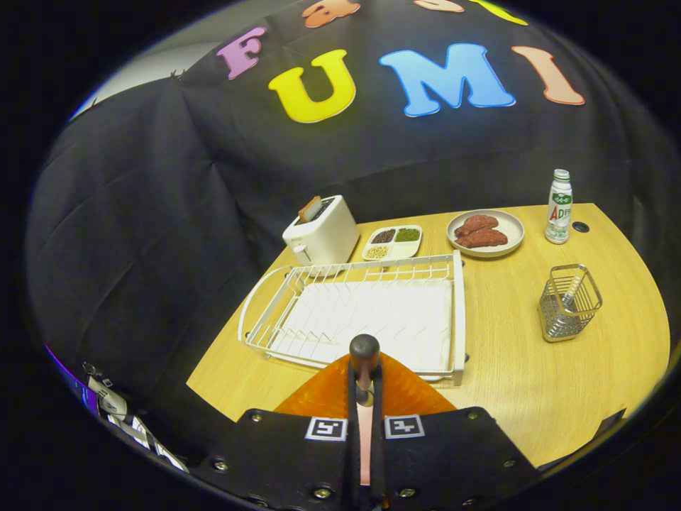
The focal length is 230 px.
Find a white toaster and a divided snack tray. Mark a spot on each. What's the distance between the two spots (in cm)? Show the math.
White toaster: at (320, 238), depth ≈ 54.0 cm
Divided snack tray: at (399, 249), depth ≈ 58.9 cm
Difference across the image ≈ 19.4 cm
Depth difference = 58.9 - 54.0 = 4.9 cm
Straight-line distance = √(difference across the image² + depth difference²) = √(19.4² + 4.9²) = 20.0 cm
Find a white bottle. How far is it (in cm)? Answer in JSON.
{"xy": [556, 226], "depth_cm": 38.5}
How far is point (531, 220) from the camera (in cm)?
51.5
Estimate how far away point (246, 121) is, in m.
0.630
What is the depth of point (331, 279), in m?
0.579
